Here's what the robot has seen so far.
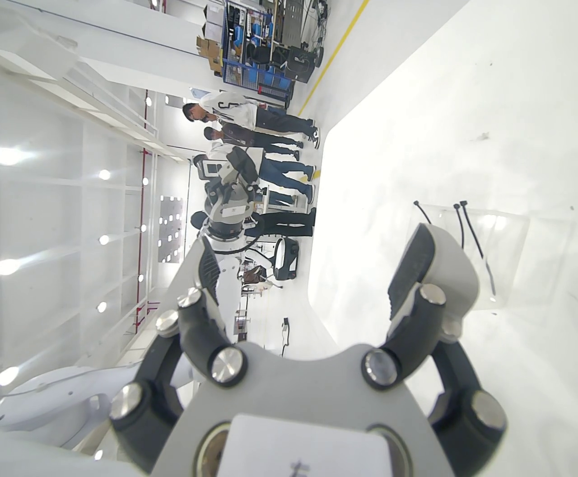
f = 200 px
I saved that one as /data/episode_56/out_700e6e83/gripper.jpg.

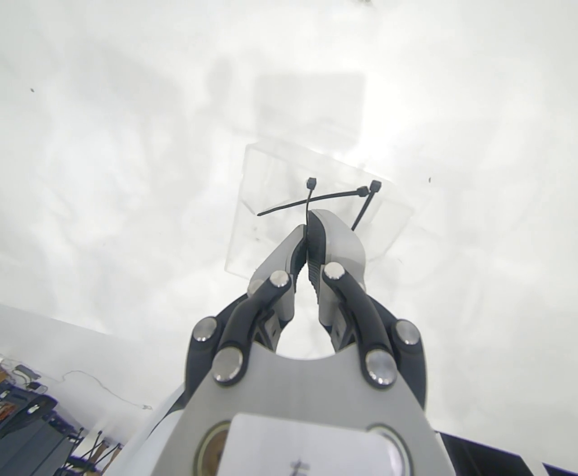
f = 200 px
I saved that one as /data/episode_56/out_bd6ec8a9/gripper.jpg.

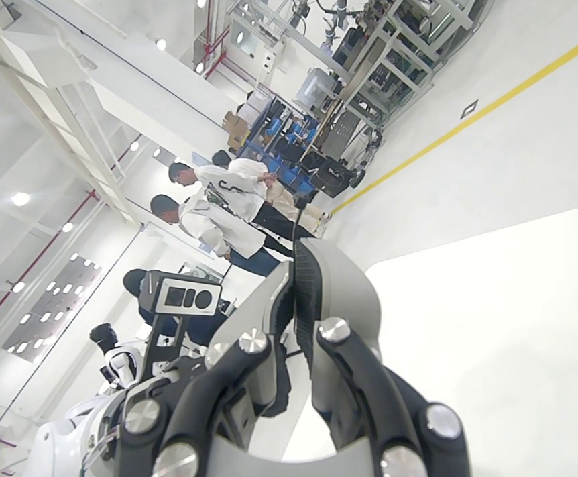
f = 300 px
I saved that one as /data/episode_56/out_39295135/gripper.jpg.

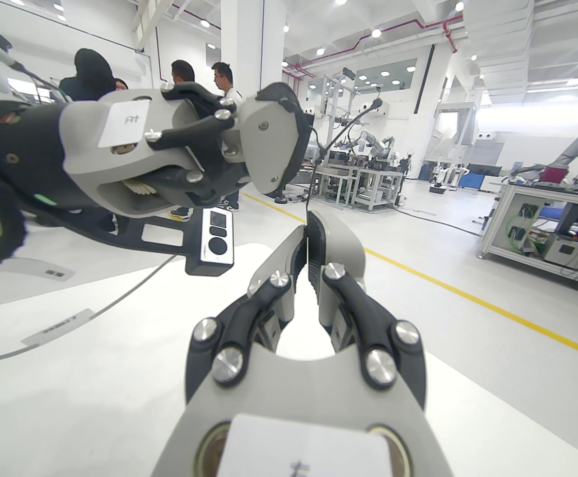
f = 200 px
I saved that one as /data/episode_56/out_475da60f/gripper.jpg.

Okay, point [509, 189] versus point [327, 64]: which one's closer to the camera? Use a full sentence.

Between point [509, 189] and point [327, 64], the one closer to the camera is point [509, 189].

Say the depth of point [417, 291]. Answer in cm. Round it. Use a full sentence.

The distance from the camera to point [417, 291] is 176 centimeters.

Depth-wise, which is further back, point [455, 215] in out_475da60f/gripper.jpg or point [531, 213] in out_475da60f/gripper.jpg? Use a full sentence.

Comparing point [455, 215] in out_475da60f/gripper.jpg with point [531, 213] in out_475da60f/gripper.jpg, the object at greater depth is point [455, 215] in out_475da60f/gripper.jpg.

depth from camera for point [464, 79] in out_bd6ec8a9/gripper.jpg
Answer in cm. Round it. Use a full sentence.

The depth at point [464, 79] in out_bd6ec8a9/gripper.jpg is 11 centimeters.

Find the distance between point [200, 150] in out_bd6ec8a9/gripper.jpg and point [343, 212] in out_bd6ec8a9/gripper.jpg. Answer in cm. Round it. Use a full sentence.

The distance separating point [200, 150] in out_bd6ec8a9/gripper.jpg and point [343, 212] in out_bd6ec8a9/gripper.jpg is roughly 12 centimeters.

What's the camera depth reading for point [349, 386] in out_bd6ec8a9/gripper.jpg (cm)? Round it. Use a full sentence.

Looking through the camera, point [349, 386] in out_bd6ec8a9/gripper.jpg is about 6 centimeters away.

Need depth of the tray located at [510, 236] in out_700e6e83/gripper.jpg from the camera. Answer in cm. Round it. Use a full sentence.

By my estimate, the tray located at [510, 236] in out_700e6e83/gripper.jpg is 19 centimeters from the camera.

